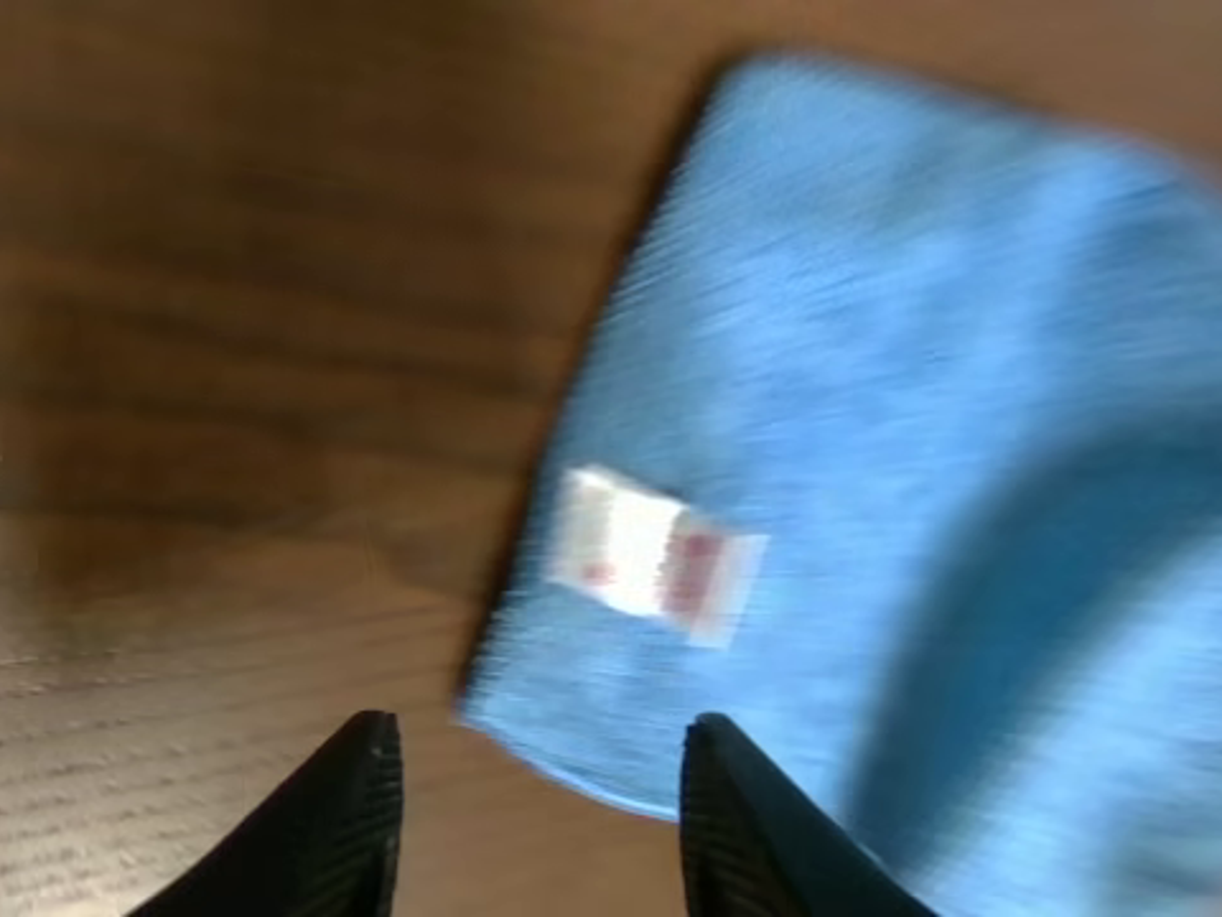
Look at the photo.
Given the location of the white tag located at (642, 556), what camera-frame translation (left/right, up/down, forward/back) would bring the cloth located at (966, 357) to it? I need it in centimeters. 7.0 to the left, 3.9 down, 1.7 back
Is the white tag located at (642, 556) too wide to fit in a gripper that opens to 5 centimeters? True or false? false
